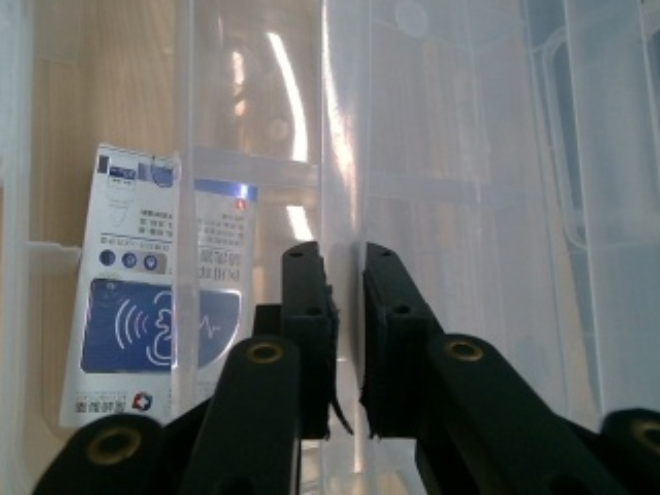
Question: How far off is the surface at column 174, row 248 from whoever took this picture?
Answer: 225 millimeters.

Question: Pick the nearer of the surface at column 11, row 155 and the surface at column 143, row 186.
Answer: The surface at column 11, row 155 is closer to the camera.

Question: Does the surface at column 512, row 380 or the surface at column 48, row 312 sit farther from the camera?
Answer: Farther: the surface at column 48, row 312

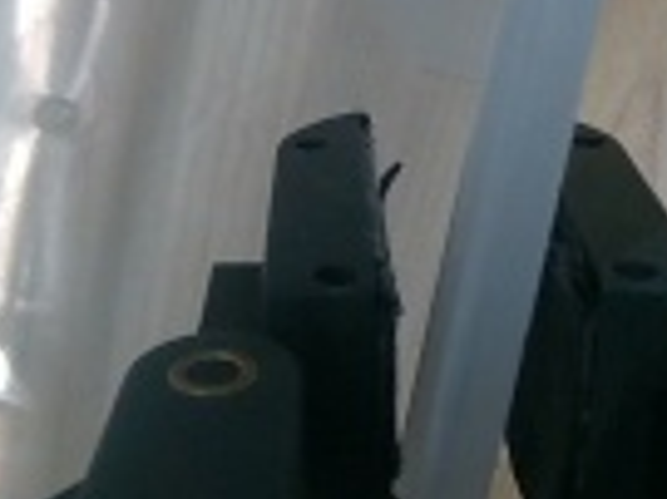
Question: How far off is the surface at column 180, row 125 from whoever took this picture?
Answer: 169 millimeters.

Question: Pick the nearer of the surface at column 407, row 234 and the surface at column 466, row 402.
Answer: The surface at column 466, row 402 is closer to the camera.

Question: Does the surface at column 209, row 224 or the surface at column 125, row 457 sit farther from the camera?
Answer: Farther: the surface at column 209, row 224

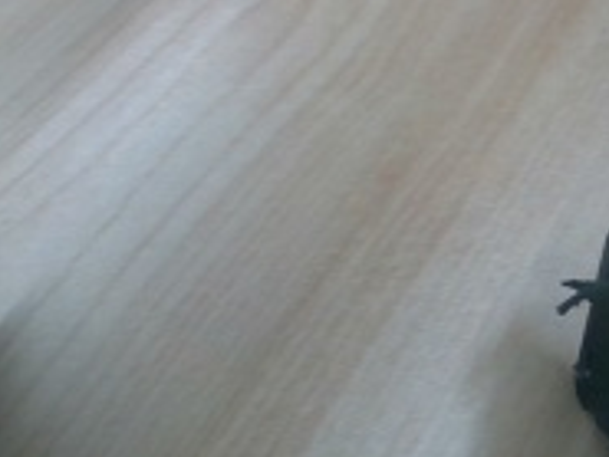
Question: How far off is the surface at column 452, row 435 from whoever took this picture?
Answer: 98 millimeters.

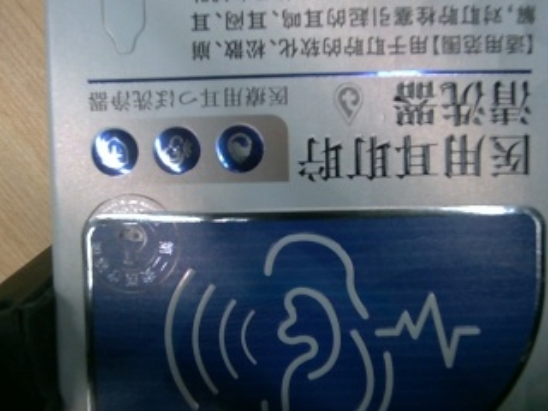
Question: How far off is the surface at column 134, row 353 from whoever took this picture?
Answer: 60 millimeters.

